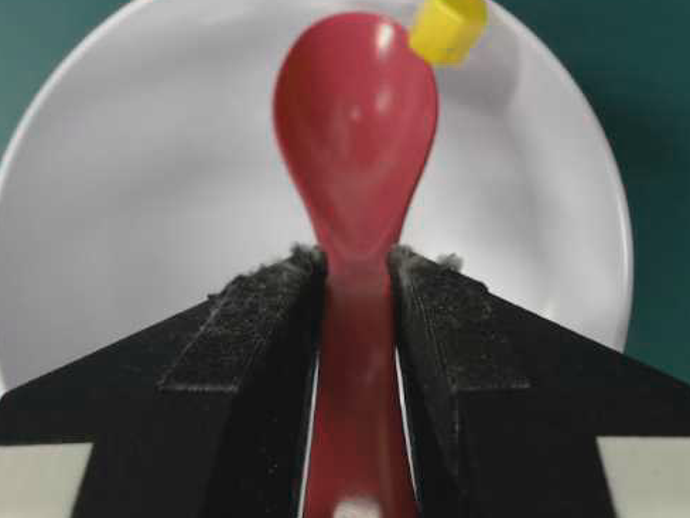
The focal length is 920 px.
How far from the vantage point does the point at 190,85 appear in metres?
0.253

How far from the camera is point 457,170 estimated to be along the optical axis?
26.0 cm

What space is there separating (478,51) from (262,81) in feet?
0.212

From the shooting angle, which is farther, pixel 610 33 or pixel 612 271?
pixel 610 33

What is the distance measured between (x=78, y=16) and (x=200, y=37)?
0.082 m

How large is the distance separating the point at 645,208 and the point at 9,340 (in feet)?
0.593

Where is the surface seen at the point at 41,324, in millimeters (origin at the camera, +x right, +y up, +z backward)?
(-77, -17, -235)

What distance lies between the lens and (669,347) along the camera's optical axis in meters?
0.266

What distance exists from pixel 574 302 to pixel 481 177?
0.156ft

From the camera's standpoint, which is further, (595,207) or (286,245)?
(286,245)

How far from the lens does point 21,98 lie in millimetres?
303

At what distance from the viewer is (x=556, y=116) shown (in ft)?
0.723

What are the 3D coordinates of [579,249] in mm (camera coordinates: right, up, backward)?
(58, 2, -226)

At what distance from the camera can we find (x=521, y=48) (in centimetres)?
21.7

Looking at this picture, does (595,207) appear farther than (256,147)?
No

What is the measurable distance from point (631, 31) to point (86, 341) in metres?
0.184

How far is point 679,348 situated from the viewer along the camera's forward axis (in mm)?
266

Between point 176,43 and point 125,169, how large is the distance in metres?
0.038

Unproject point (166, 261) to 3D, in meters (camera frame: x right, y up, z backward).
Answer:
(-0.051, -0.001, -0.266)

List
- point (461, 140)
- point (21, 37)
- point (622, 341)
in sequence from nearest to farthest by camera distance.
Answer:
point (622, 341) → point (461, 140) → point (21, 37)

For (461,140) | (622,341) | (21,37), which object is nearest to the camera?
(622,341)

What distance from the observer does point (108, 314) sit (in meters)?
0.252

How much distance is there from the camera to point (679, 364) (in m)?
0.265
